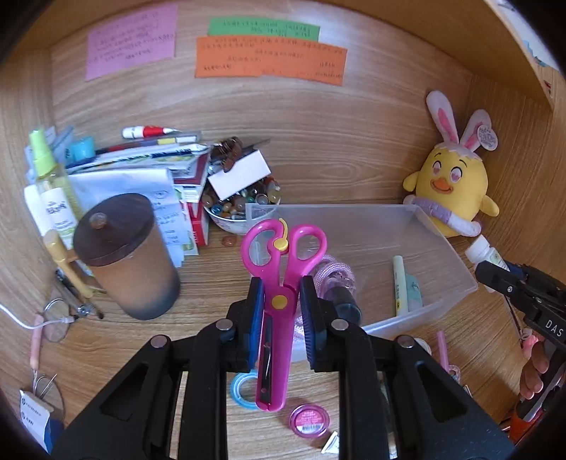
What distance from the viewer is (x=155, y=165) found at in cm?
16.6

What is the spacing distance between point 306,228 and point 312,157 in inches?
9.09

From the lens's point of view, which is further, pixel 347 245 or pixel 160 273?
pixel 347 245

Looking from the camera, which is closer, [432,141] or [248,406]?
[248,406]

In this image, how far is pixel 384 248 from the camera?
32.0 centimetres

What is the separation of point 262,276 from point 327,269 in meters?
0.128

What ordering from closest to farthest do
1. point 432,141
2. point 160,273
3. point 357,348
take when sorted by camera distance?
1. point 357,348
2. point 160,273
3. point 432,141

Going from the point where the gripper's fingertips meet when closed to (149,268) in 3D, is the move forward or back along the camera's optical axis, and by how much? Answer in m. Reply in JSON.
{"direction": "forward", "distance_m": 0.036}

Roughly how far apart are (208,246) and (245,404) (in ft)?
0.694

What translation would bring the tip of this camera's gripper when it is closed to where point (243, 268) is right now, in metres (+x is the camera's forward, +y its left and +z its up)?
(0.141, 0.050, -0.016)

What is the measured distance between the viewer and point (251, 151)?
0.251m

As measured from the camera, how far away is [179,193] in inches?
8.36

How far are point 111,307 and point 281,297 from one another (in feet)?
0.770

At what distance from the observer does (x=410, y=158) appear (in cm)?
37.9

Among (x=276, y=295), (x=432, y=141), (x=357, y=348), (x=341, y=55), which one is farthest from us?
(x=432, y=141)

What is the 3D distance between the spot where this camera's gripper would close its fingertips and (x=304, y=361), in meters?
0.115

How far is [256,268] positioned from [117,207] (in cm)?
14.9

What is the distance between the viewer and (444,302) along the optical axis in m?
0.164

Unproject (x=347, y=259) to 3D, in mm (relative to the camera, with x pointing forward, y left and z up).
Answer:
(296, -91, -43)

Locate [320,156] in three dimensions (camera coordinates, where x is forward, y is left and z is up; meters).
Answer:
(0.344, -0.062, 0.121)

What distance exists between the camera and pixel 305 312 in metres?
0.091

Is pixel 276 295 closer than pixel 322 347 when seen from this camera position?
No

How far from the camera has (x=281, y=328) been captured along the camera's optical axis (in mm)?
105

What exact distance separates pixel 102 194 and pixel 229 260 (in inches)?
7.07

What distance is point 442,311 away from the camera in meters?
0.199

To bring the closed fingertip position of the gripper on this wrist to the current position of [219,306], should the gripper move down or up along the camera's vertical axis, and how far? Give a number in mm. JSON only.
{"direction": "down", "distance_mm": 53}

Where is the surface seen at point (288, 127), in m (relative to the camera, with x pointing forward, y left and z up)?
(0.302, -0.009, 0.153)
